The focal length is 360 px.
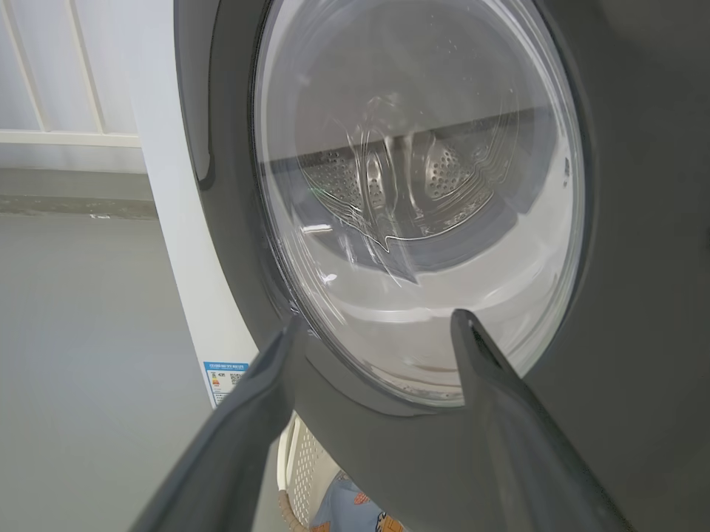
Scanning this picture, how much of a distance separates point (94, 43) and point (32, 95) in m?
0.255

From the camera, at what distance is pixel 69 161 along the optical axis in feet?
4.183

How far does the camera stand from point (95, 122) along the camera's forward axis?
113.1 centimetres

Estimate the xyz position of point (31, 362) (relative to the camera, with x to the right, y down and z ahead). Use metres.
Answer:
(-0.580, 0.173, 0.688)

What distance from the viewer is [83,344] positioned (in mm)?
731

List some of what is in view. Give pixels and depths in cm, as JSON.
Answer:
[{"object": "white railing", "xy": [27, 137], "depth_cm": 114.5}, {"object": "blue label", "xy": [222, 377], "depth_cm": 55.2}]

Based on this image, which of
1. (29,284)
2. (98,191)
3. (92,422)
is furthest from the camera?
(98,191)

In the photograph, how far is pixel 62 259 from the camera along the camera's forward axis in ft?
3.190

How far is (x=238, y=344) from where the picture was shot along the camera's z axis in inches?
20.25

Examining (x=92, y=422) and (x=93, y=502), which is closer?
(x=93, y=502)

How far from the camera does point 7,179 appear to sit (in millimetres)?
1220

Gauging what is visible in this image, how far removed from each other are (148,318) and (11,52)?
0.896 metres

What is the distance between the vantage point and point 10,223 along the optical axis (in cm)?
113.0

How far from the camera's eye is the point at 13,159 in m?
1.268

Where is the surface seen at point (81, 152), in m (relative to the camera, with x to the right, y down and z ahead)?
(-0.902, -0.376, 1.255)

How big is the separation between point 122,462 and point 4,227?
97.0 cm

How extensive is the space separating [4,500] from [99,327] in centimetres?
33.9

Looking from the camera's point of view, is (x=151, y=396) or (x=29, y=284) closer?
(x=151, y=396)
